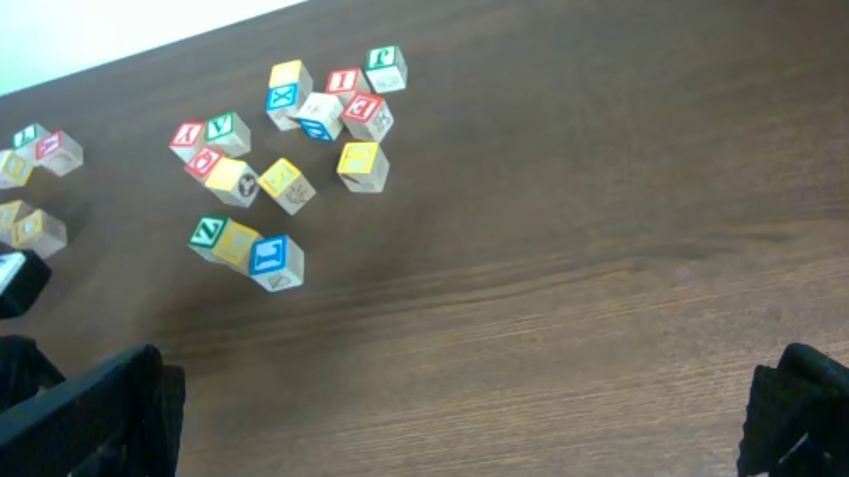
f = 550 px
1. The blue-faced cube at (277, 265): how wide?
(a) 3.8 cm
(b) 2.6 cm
(a) 3.8 cm
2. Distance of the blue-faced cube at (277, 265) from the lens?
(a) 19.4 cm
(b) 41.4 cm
(b) 41.4 cm
